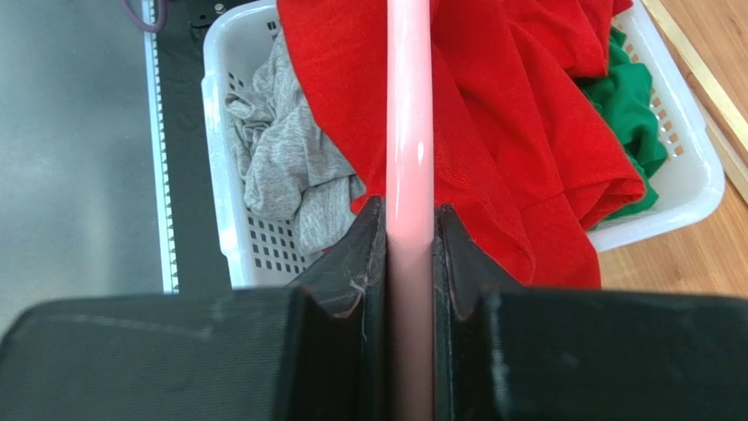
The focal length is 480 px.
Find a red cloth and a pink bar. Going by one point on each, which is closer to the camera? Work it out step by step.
Red cloth: at (536, 174), depth ~ 29.8 cm
Pink bar: at (401, 37), depth ~ 12.3 cm
Compare the depths: 12.3 < 29.8
Answer: pink bar
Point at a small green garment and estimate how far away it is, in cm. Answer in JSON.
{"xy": [618, 92], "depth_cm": 34.6}
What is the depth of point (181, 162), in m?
0.44
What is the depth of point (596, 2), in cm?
37.1
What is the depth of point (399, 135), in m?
0.12
